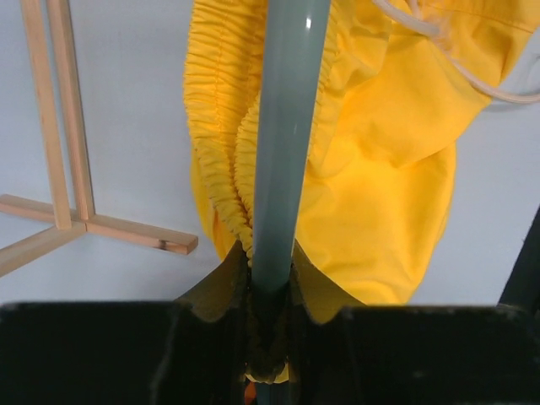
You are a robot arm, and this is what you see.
distance camera to the elastic waistband = 148 millimetres.
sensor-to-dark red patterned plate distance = Not in this picture.
